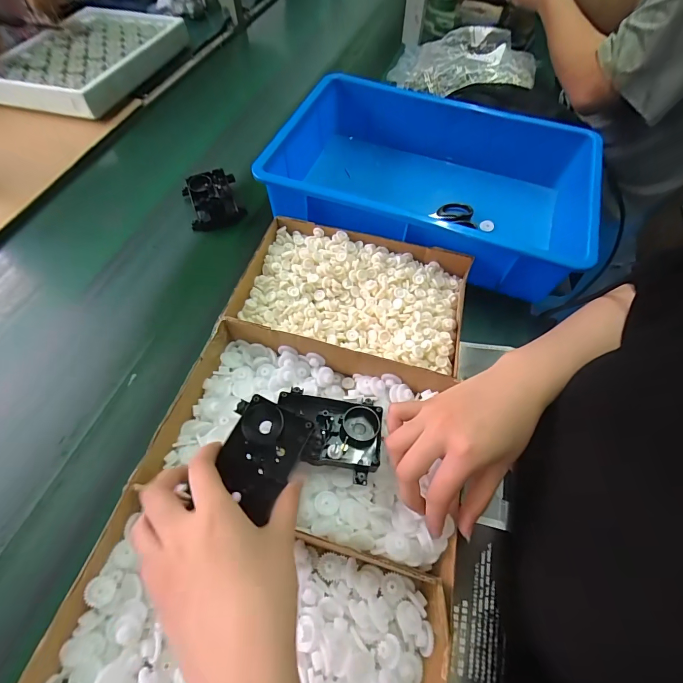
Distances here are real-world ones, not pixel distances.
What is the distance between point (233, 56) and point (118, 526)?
0.94 metres

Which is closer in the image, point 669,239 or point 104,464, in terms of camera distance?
point 104,464

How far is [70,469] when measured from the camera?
36.0 centimetres

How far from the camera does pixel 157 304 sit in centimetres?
47.9

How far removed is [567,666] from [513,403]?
230 mm

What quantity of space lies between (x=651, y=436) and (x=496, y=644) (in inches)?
9.78

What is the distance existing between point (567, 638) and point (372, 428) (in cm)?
24.4

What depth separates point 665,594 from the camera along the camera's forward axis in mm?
315

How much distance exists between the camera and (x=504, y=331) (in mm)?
454

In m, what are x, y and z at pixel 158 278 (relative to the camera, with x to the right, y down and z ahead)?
(-0.248, -0.085, 0.498)

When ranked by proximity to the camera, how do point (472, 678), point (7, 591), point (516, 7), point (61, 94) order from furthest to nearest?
point (516, 7)
point (61, 94)
point (7, 591)
point (472, 678)

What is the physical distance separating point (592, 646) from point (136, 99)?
950 mm

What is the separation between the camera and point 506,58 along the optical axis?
24.47 inches

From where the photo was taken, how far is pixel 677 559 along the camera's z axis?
325 mm

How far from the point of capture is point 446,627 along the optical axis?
260 millimetres

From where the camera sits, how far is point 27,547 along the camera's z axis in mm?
331

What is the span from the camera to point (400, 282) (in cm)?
43.4

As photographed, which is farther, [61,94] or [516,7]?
[516,7]

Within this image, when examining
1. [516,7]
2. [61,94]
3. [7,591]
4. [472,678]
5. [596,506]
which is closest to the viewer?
[472,678]

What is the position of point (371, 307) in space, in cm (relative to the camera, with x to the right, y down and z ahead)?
(3.5, -3.9, 41.8)

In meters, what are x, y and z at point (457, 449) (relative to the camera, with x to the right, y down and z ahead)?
(0.083, 0.078, 0.263)

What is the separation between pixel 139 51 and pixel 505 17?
0.68 m

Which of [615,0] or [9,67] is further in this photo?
[615,0]
